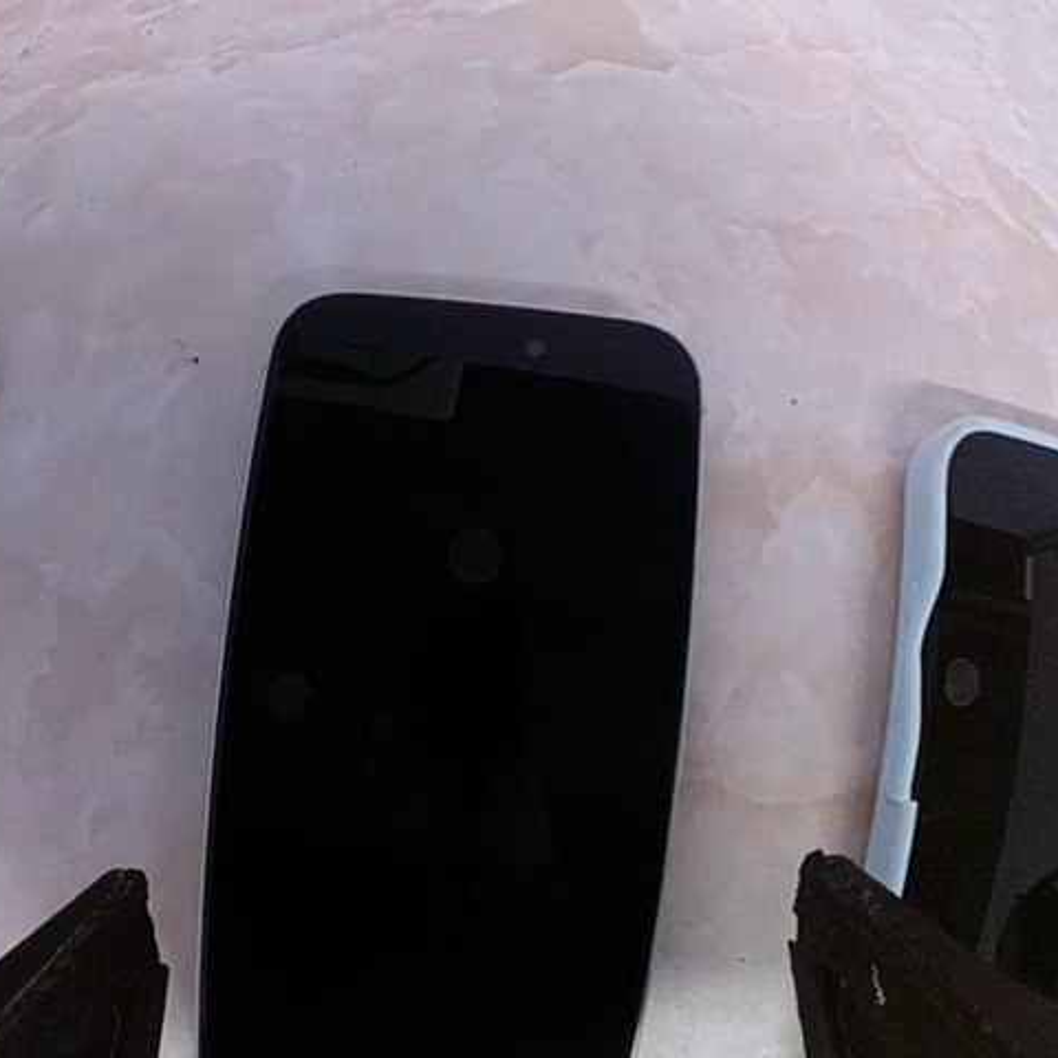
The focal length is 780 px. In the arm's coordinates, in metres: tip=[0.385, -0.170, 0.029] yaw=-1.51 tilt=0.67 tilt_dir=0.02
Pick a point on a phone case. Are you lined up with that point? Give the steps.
Phone case: pixel (926, 486)
Spot straight below the gripper: (471, 891)
Error right in the image ≈ 0.080 m
Error up in the image ≈ 0.060 m
Image right, in the arm's axes = (cos(yaw), sin(yaw)) = (cos(-1.51), sin(-1.51)) = (0.061, -0.998)
Image up, in the arm's axes = (-sin(yaw), cos(yaw)) = (0.998, 0.061)
Move = error right × image right + error up × image up = 0.080 × (0.061, -0.998) + 0.060 × (0.998, 0.061) = (0.065, -0.076) m
New position = tip + move = (0.385, -0.170) + (0.065, -0.076) = (0.450, -0.246) m
Distance to move = √(0.065² + (-0.076)²) = 0.100 m
Lined up (within 0.02 m)? 0.100 ≥ 0.02, so no
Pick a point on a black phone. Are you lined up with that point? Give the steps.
Black phone: pixel (450, 717)
Spot straight below the gripper: (471, 891)
Error right in the image ≈ -0.003 m
Error up in the image ≈ 0.026 m
Image right, in the arm's axes = (cos(yaw), sin(yaw)) = (cos(-1.51), sin(-1.51)) = (0.061, -0.998)
Image up, in the arm's axes = (-sin(yaw), cos(yaw)) = (0.998, 0.061)
Move = error right × image right + error up × image up = -0.003 × (0.061, -0.998) + 0.026 × (0.998, 0.061) = (0.026, 0.005) m
New position = tip + move = (0.385, -0.170) + (0.026, 0.005) = (0.411, -0.165) m
Distance to move = √(0.026² + 0.005²) = 0.026 m
Lined up (within 0.02 m)? 0.026 ≥ 0.02, so no
